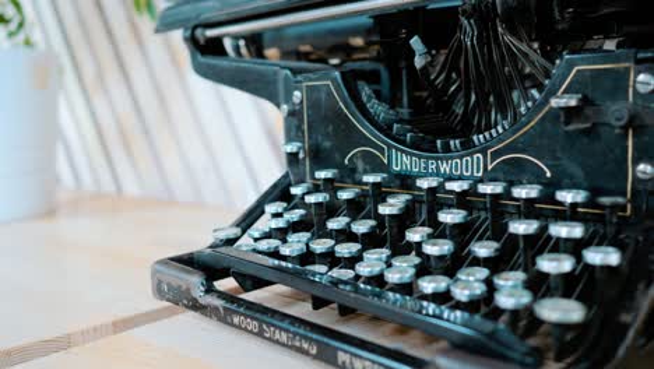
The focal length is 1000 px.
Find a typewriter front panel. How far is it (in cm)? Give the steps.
Pixel: (495, 155)
Edges: (288, 139), (649, 136)
Span in the image = √((649 - 288)² + (139 - 136)²) = 361 px
True span ≈ 22.0 cm
Distance = focal length × true span / span in the image = 1000 × 22.0 / 361 = 60.9 cm
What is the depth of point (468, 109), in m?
0.713
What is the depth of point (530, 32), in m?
0.667
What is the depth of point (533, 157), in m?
0.604
